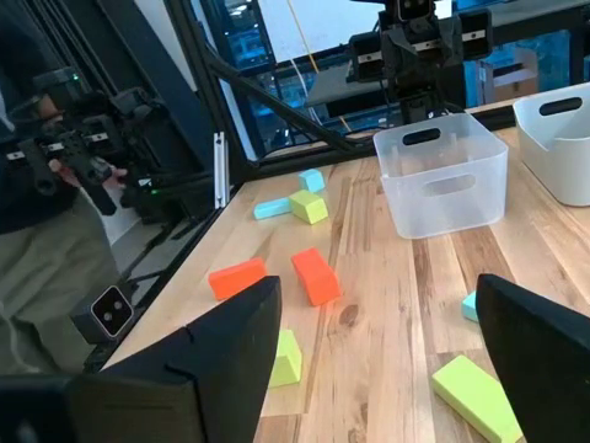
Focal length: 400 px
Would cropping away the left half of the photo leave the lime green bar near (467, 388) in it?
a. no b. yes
b
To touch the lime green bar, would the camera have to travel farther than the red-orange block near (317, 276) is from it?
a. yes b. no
b
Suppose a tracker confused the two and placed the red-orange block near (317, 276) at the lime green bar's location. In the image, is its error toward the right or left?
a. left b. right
b
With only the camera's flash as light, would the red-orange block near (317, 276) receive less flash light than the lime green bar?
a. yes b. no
a
